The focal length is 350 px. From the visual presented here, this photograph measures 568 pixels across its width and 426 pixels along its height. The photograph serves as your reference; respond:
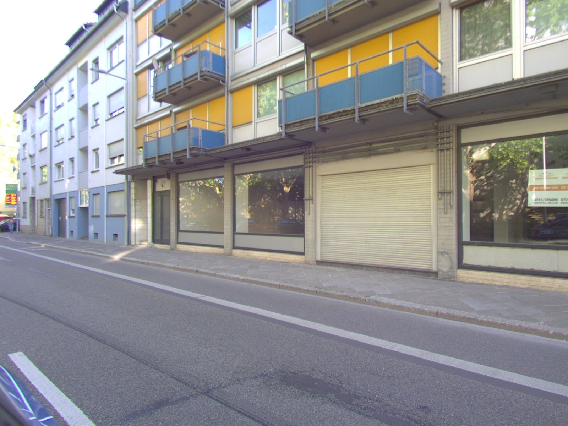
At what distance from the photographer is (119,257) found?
14.6m

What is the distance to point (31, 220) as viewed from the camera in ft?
115

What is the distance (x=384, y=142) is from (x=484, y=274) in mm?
3792

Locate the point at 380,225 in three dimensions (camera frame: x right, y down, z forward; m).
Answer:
(2.48, 0.32, 9.01)

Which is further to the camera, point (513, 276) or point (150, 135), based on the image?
point (150, 135)

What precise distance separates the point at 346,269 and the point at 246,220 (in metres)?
5.27

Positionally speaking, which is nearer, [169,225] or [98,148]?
[169,225]

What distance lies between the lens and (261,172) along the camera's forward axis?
40.0ft

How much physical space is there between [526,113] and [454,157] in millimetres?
1537

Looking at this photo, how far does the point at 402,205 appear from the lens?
28.3 feet

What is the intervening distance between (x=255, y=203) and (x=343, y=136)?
10360 millimetres

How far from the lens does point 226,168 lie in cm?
1331

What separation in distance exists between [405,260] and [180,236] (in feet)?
34.2

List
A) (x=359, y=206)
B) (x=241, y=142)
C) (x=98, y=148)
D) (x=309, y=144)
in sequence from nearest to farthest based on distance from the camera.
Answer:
(x=359, y=206)
(x=309, y=144)
(x=241, y=142)
(x=98, y=148)

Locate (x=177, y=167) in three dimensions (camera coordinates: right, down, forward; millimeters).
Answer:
(-4606, -1921, 15600)

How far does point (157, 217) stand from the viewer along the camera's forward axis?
17135 mm

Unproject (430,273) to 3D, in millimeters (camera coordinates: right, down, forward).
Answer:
(3405, 1368, 8075)

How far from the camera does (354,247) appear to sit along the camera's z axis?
31.2 ft

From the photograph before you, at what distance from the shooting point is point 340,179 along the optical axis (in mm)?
9863

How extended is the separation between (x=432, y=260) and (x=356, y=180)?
2821 millimetres

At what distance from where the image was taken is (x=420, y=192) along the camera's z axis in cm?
829

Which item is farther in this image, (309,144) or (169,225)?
(169,225)

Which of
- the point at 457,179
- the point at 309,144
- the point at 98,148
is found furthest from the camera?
the point at 98,148
